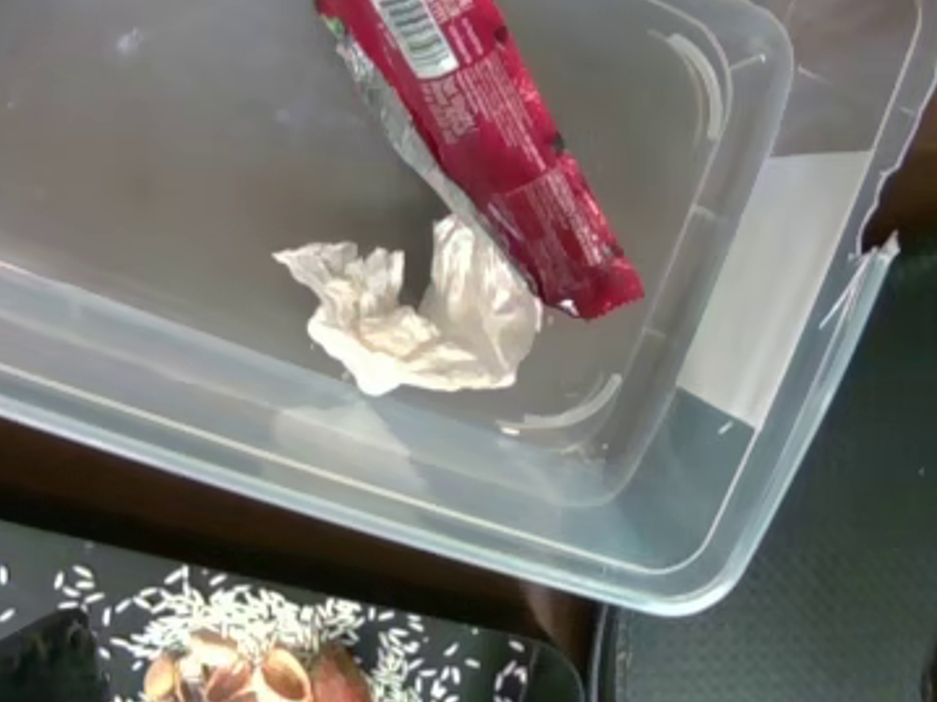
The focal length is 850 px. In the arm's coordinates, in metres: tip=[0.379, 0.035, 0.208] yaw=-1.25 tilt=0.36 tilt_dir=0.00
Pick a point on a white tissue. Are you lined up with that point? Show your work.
White tissue: at (447, 348)
Going straight down, the gripper lands at: (451, 390)
Error right in the image ~ -0.001 m
Error up in the image ~ 0.014 m
Image right, in the arm's axes = (cos(yaw), sin(yaw)) = (cos(-1.25), sin(-1.25)) = (0.315, -0.949)
Image up, in the arm's axes = (-sin(yaw), cos(yaw)) = (0.949, 0.315)
Move = error right * image right + error up * image up = -0.001 * (0.315, -0.949) + 0.014 * (0.949, 0.315) = (0.013, 0.005) m
Goal = tip + move = (0.379, 0.035) + (0.013, 0.005) = (0.392, 0.040) m
Length of the move = sqrt(0.013**2 + 0.005**2) = 0.014 m
Lined up (within 0.02 m)? 0.014 < 0.02, so yes
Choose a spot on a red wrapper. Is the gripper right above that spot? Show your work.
Red wrapper: at (447, 84)
Going straight down, the gripper lands at: (451, 390)
Error right in the image ~ 0.000 m
Error up in the image ~ 0.097 m
Image right, in the arm's axes = (cos(yaw), sin(yaw)) = (cos(-1.25), sin(-1.25)) = (0.315, -0.949)
Image up, in the arm's axes = (-sin(yaw), cos(yaw)) = (0.949, 0.315)
Move = error right * image right + error up * image up = 0.000 * (0.315, -0.949) + 0.097 * (0.949, 0.315) = (0.092, 0.031) m
Goal = tip + move = (0.379, 0.035) + (0.092, 0.031) = (0.471, 0.066) m
Length of the move = sqrt(0.092**2 + 0.031**2) = 0.097 m
Lined up (within 0.02 m)? 0.097 >= 0.02, so no
